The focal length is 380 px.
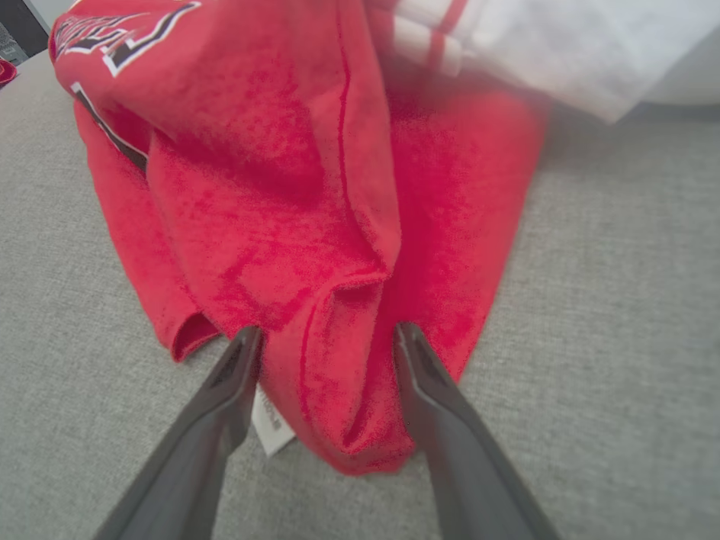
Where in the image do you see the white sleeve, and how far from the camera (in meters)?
(558,51), 0.103 meters

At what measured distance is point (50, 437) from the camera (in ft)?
0.348

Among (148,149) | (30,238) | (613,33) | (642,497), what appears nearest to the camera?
(642,497)

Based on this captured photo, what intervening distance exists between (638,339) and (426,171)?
7.2 centimetres

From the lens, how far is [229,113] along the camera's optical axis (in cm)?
10.2

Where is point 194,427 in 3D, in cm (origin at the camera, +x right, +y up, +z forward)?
(-3.2, -3.1, 6.8)

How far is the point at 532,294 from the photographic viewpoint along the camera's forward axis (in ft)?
0.314

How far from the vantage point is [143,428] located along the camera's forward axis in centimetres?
10.0

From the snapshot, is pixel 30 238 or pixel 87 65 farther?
pixel 30 238

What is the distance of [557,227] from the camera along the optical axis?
104 millimetres

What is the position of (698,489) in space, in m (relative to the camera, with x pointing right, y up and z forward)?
(0.063, -0.041, 0.070)

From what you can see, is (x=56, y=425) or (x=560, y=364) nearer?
(x=560, y=364)

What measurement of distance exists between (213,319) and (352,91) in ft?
0.238

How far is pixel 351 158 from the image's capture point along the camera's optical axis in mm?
98

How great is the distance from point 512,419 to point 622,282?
0.042m

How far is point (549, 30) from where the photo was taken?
4.01 inches

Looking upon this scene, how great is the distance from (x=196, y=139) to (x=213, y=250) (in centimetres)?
3.2

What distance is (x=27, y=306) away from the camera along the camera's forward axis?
138mm
